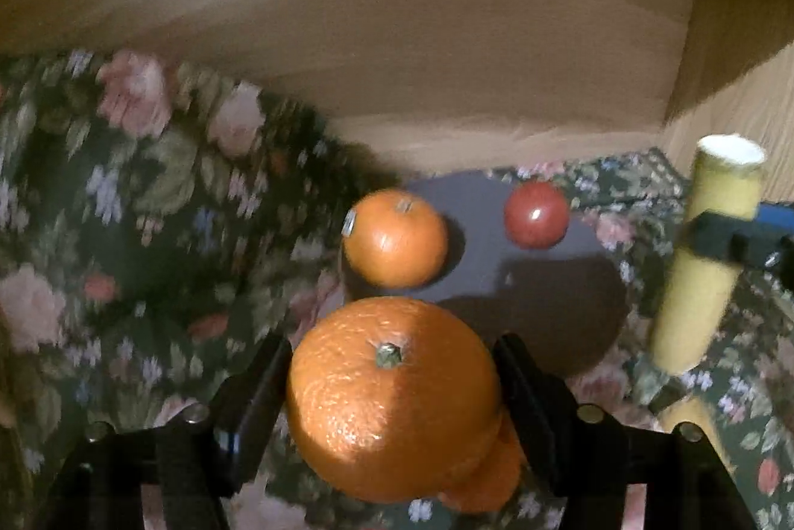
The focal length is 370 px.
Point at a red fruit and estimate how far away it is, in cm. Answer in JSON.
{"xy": [536, 210], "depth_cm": 24.0}
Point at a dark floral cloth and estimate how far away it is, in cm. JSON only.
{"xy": [134, 215], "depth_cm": 16.0}
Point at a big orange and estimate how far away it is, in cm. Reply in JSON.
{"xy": [392, 392], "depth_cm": 8.4}
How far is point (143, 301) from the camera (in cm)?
18.5
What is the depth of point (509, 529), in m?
0.125
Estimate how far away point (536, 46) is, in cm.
29.0
